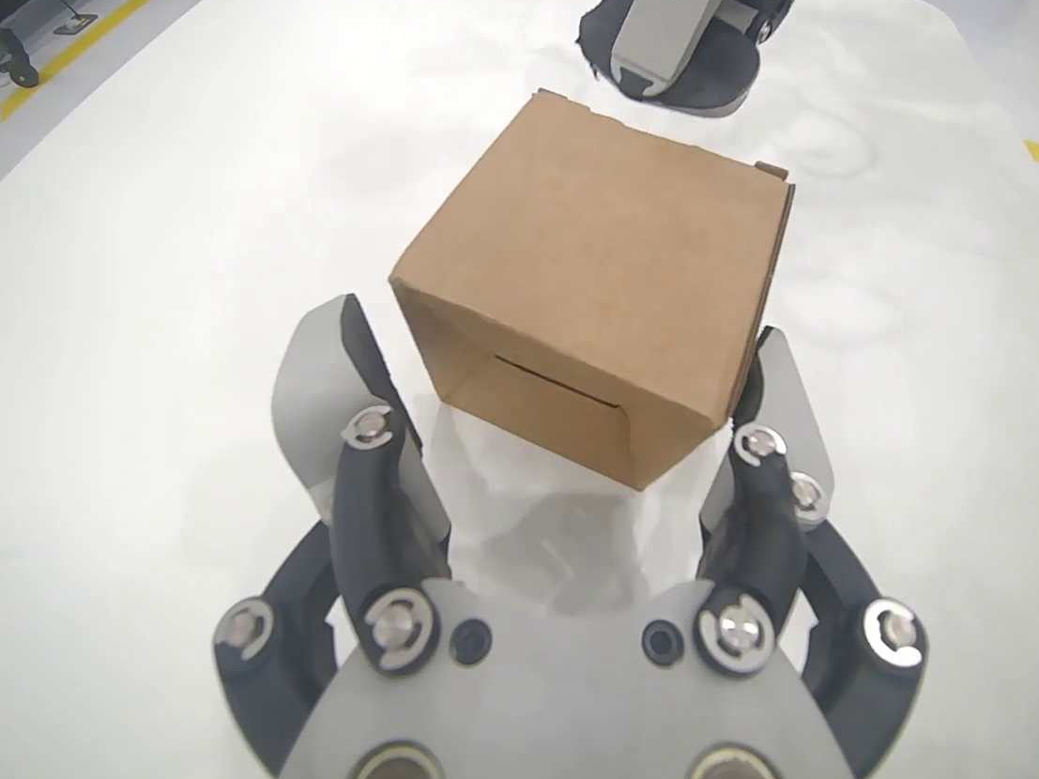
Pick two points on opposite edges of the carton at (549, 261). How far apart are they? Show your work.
Actual size ~ 8.0 cm
Edges: (437, 212), (751, 349)
Size in the image = sqrt((751 - 437)**2 + (349 - 212)**2) = 343 px
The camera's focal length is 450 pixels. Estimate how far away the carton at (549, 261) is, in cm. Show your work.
Distance = focal length * actual size / size in the image = 450 * 8.0 / 343 = 10.5 cm
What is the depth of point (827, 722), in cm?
5.8
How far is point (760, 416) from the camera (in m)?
0.093
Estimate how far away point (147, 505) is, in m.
0.138
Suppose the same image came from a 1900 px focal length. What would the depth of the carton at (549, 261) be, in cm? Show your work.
Distance = focal length * actual size / size in the image = 1900 * 8.0 / 343 = 44.3 cm
